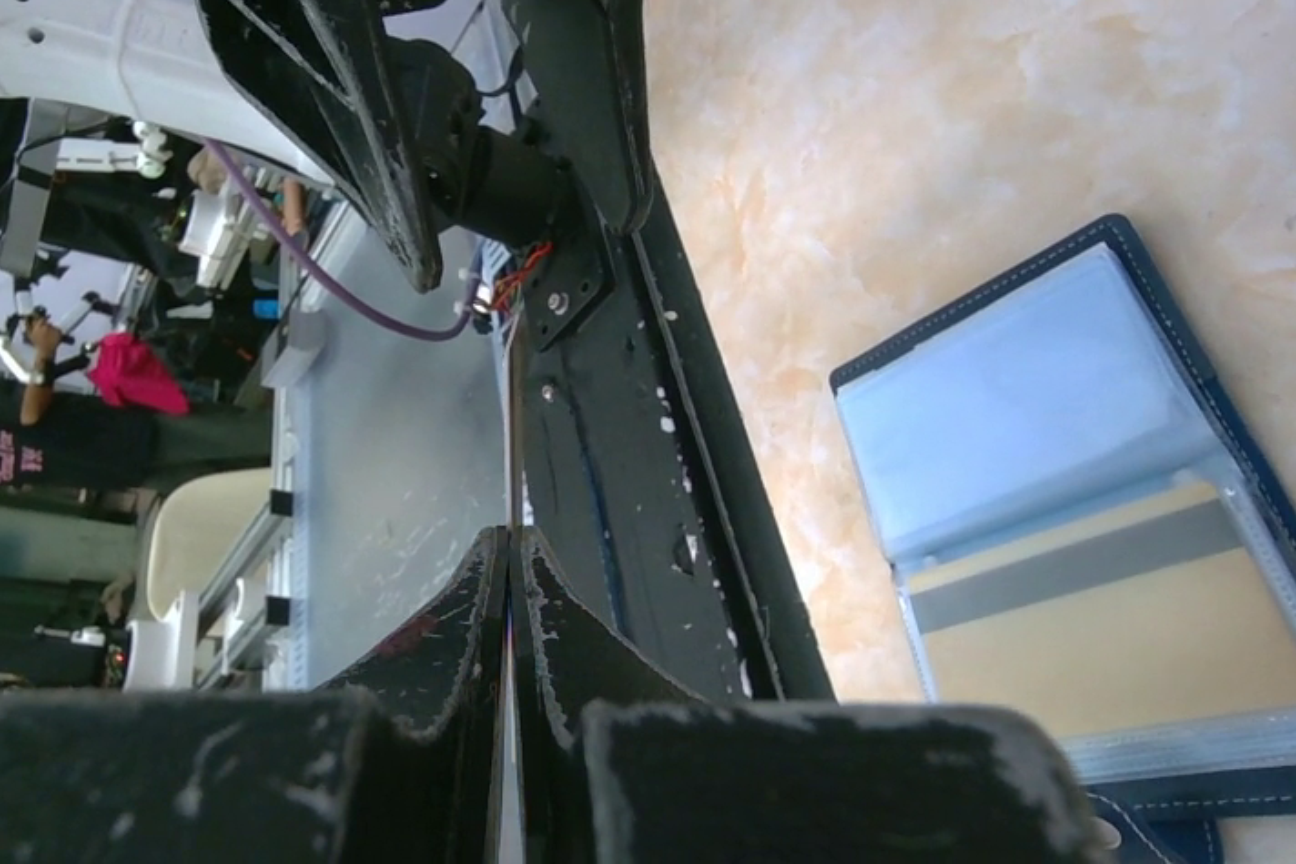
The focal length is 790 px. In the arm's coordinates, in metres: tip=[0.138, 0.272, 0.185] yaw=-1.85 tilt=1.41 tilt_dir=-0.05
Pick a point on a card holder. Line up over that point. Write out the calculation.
Card holder: at (1085, 519)
Spot straight below the gripper: (954, 634)
Error right in the picture: about 0.044 m
Error up in the picture: about 0.025 m
Picture right, in the arm's axes = (cos(yaw), sin(yaw)) = (cos(-1.85), sin(-1.85)) = (-0.276, -0.961)
Picture up, in the arm's axes = (-sin(yaw), cos(yaw)) = (0.961, -0.276)
Move = error right * picture right + error up * picture up = 0.044 * (-0.276, -0.961) + 0.025 * (0.961, -0.276) = (0.012, -0.049) m
New position = tip + move = (0.138, 0.272) + (0.012, -0.049) = (0.150, 0.223) m
Distance to move = sqrt(0.012^2 + (-0.049)^2) = 0.050 m
Lined up to begin with (within 0.02 m)? 0.050 >= 0.02, so no
